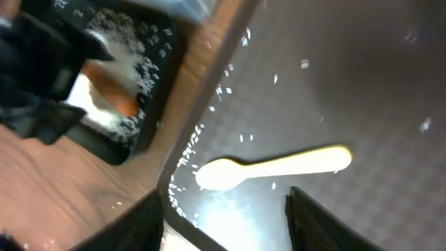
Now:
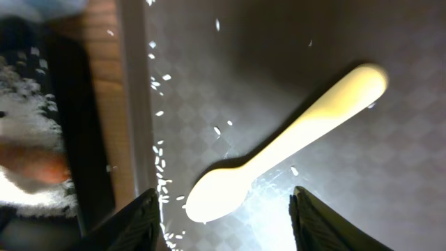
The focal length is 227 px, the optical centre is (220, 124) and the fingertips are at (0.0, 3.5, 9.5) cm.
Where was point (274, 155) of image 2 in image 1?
[266, 170]
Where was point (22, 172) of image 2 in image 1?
[107, 97]
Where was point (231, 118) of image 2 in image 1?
[252, 135]
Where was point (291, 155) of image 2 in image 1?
[277, 175]
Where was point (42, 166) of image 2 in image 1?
[122, 101]
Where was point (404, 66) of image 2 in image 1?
[364, 159]
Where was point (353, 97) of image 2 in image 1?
[327, 161]
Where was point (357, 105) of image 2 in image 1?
[327, 166]
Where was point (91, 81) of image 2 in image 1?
[179, 65]
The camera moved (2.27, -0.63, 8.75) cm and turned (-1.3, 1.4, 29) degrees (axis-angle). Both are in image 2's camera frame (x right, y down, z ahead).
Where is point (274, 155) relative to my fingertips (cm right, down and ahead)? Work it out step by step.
Same point in image 1: (266, 170)
Lens distortion: small
With the camera's turn undone = (266, 170) rotated by (1.3, -1.4, -29) degrees = (275, 138)
Shift in y = 138 - 155 = -17 px
Pixels from centre = 138 - 124 = 14 px
Depth = (focal length · move down - pixels from centre · move ahead) / shift = (227 · (-0.63) - 14 · 8.75) / (-17) = (-143.01 - 122.5) / (-17) = -265.51 / (-17) = 15.6 cm
Right of the camera = (x - centre x) · depth / focal length = (274 - 220) · 15.6 / 227 = 3.7 cm
Down from the camera = (y - centre y) · depth / focal length = (155 - 124) · 15.6 / 227 = 2.1 cm
Offset = (right, down, depth) - fingertips = (3.7, 2.1, 15.6) - (0.0, 3.5, 9.5) = (3.7, -1.4, 6.1) cm
Would closing now pinch that exact spot? no
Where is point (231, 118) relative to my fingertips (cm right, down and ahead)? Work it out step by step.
Same point in image 1: (252, 135)
Lens distortion: small
With the camera's turn undone = (252, 135) rotated by (1.3, -1.4, -29) degrees = (247, 115)
Shift in x = 247 - 231 = 16 px
Pixels from centre = 247 - 220 = 27 px
Depth = (focal length · move right - pixels from centre · move ahead) / shift = (227 · 2.27 - 27 · 8.75) / 16 = (515.29 - 236.25) / 16 = 279.04 / 16 = 17.4 cm
Right of the camera = (x - centre x) · depth / focal length = (231 - 220) · 17.4 / 227 = 0.8 cm
Down from the camera = (y - centre y) · depth / focal length = (118 - 124) · 17.4 / 227 = -0.5 cm
Offset = (right, down, depth) - fingertips = (0.8, -0.5, 17.4) - (0.0, 3.5, 9.5) = (0.8, -4.0, 7.9) cm
Would closing now pinch that exact spot? no
